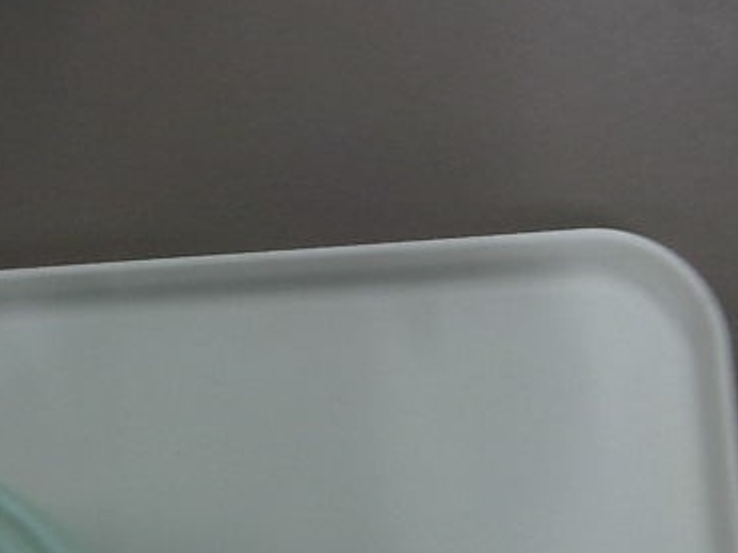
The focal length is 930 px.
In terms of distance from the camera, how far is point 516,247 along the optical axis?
0.267 metres

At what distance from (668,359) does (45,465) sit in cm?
18.1

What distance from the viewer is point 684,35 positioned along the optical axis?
0.275m

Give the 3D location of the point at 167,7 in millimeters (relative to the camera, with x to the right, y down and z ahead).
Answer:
(-64, -86, 290)

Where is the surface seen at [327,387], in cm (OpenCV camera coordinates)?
(-1.2, 3.2, 27.0)

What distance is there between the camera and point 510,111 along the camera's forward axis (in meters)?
0.277

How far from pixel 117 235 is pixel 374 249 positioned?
7.9cm

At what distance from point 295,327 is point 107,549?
8.2 centimetres

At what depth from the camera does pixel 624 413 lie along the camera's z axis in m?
0.262

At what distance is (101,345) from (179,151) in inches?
2.48

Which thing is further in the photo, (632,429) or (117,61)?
(117,61)

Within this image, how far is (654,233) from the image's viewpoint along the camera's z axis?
269mm

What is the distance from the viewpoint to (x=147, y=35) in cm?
28.9

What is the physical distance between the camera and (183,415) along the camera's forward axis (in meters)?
0.273

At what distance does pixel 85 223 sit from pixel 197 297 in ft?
0.142

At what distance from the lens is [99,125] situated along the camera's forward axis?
11.31 inches

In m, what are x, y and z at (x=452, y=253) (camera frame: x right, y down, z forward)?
(0.024, -0.007, 0.269)

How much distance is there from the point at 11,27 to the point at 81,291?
0.300 feet

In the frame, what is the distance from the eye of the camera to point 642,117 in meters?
0.273

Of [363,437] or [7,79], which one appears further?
[7,79]
